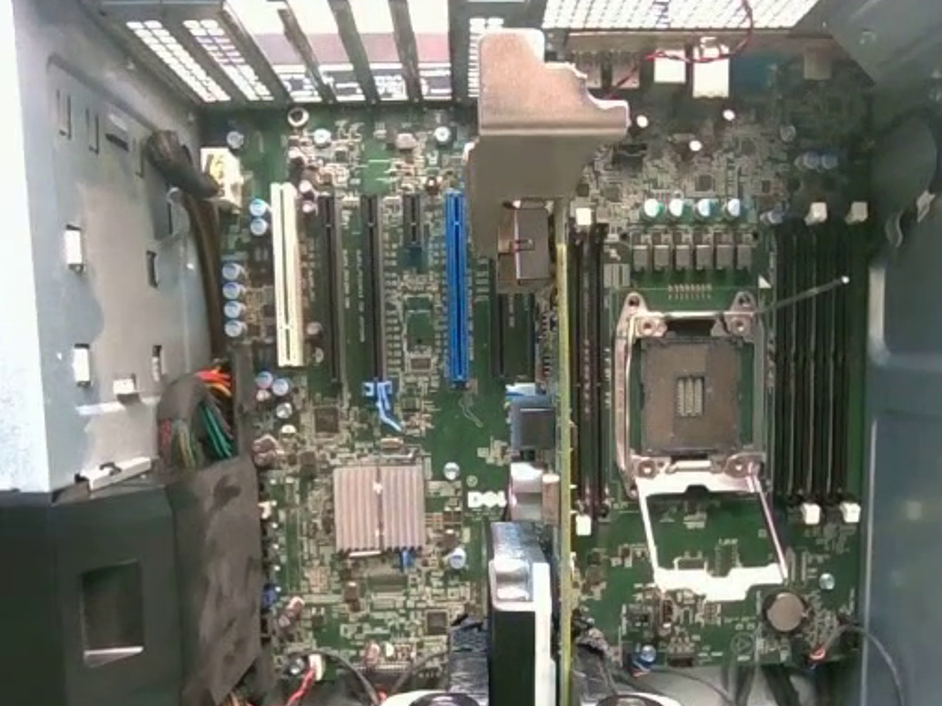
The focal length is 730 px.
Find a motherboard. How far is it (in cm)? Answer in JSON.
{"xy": [405, 376], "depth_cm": 36.4}
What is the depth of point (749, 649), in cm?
38.5
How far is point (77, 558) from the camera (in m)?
0.226
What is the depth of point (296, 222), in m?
0.351
